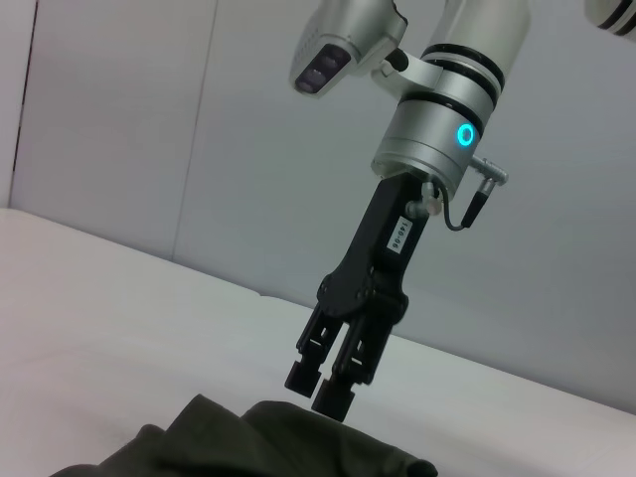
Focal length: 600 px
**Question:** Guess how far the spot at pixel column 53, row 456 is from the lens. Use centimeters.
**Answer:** 42 centimeters

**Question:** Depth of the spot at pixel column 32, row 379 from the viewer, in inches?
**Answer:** 21 inches

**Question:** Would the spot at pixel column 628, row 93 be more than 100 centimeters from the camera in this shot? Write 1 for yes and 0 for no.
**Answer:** 0

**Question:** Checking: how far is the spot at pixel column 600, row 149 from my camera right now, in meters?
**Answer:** 0.80 meters

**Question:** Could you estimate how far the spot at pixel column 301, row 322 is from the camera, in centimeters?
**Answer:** 88 centimeters

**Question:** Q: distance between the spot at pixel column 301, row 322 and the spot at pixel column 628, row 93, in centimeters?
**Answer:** 53 centimeters

